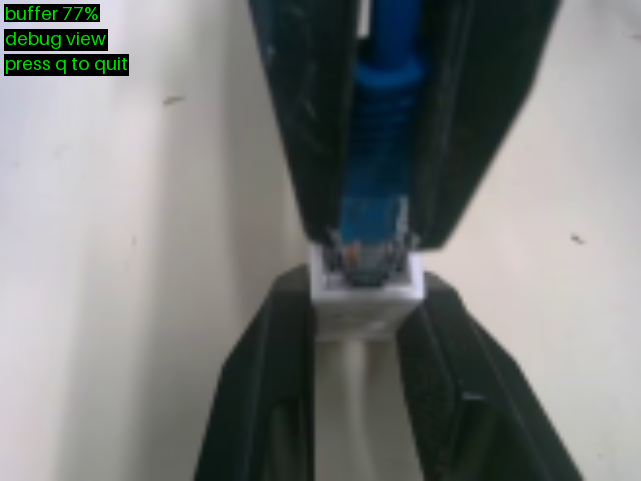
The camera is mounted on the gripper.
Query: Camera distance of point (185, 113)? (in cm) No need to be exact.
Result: Around 12 cm.
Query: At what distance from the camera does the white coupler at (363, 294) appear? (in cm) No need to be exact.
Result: Around 7 cm.
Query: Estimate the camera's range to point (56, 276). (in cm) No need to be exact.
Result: Around 10 cm.
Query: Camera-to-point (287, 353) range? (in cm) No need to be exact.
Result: Around 6 cm.
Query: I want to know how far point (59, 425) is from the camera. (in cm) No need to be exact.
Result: Around 9 cm.
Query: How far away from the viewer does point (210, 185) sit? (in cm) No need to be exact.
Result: Around 11 cm.
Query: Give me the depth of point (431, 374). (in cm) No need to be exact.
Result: Around 6 cm.
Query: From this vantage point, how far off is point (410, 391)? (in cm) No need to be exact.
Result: Around 8 cm.
